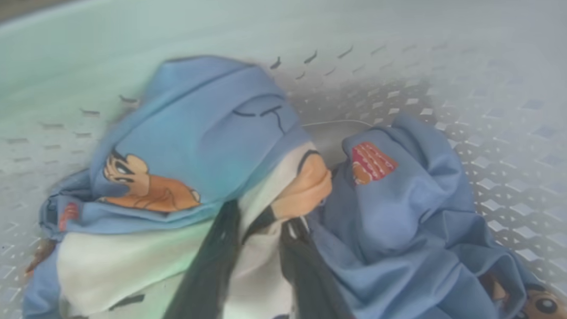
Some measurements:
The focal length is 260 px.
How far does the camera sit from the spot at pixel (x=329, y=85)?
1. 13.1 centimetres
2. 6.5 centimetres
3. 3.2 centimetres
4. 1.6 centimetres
1
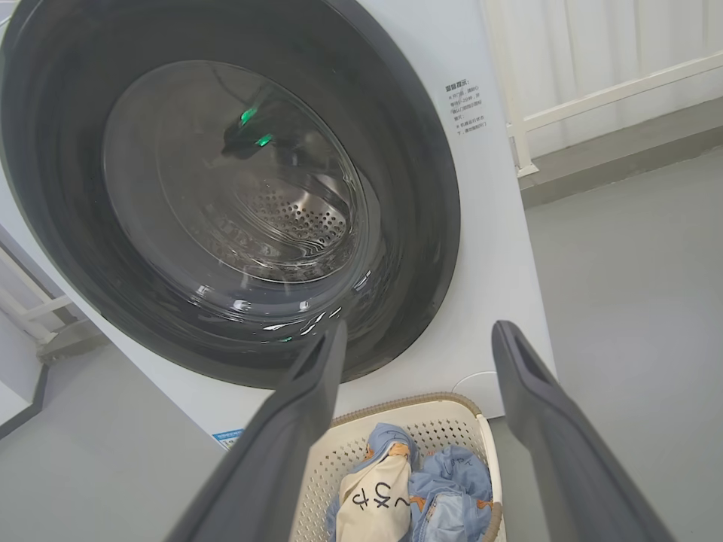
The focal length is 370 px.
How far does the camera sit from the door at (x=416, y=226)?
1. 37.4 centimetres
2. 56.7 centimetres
1
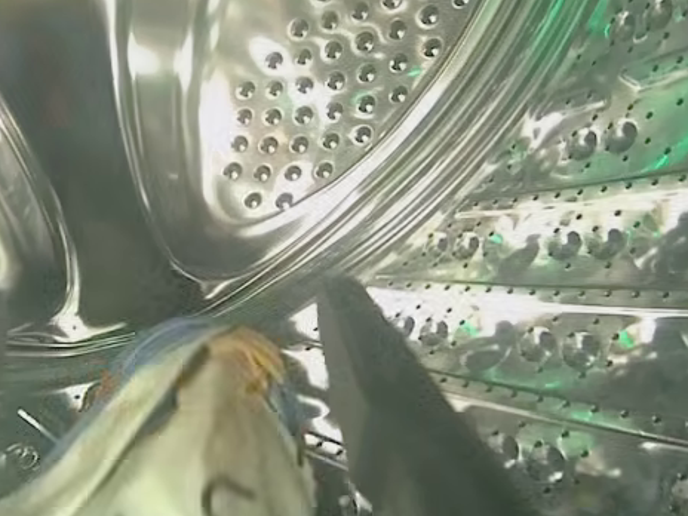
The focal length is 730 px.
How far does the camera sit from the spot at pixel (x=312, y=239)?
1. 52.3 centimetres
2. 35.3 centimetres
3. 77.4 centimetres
2
